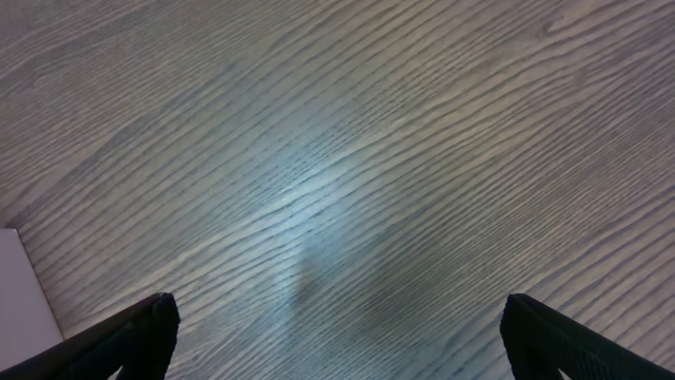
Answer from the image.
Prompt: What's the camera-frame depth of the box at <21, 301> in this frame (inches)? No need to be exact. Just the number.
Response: 10

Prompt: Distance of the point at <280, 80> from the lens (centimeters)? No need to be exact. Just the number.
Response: 29

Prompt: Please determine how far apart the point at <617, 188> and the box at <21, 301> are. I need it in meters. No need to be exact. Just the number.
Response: 0.46

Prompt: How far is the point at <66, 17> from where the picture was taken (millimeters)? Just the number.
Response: 305

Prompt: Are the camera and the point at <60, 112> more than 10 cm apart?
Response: Yes

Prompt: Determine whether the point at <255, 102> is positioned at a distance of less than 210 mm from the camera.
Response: No

